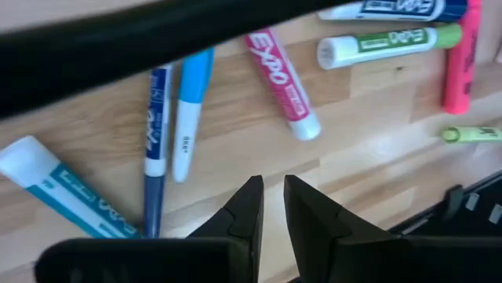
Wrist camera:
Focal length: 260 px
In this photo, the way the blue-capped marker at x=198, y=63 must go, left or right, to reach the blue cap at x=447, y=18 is right.
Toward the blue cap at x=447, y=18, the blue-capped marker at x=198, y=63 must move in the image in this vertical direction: up.
